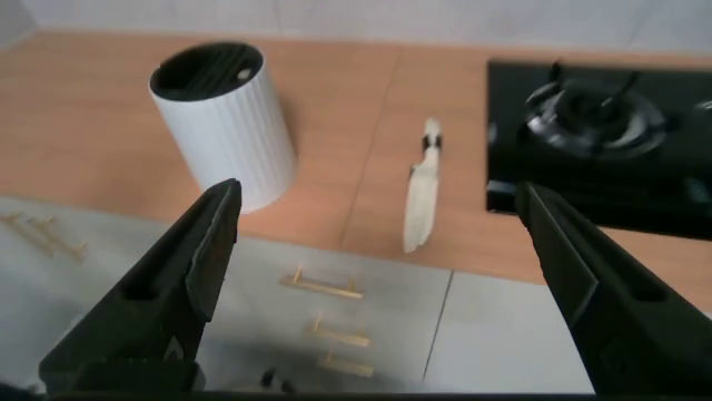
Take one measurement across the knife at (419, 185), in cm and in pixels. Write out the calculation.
Physical size ≈ 4.4 cm
Endpoints: (409, 184), (437, 187)
Size in the image = √((437 − 409)² + (187 − 184)²) = 28 px
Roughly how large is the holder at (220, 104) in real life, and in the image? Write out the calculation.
Physical size ≈ 24.1 cm
Endpoints: (192, 47), (270, 203)
Size in the image = √((270 − 192)² + (203 − 47)²) = 174 px
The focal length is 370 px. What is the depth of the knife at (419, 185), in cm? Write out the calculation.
Distance = focal length × physical size ÷ size in the image = 370 × 4.4 ÷ 28 = 58.1 cm
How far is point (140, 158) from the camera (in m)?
0.659
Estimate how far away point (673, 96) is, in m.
0.686
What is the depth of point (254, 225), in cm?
54.9
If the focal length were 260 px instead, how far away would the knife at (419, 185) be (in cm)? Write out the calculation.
Distance = focal length × physical size ÷ size in the image = 260 × 4.4 ÷ 28 = 40.9 cm
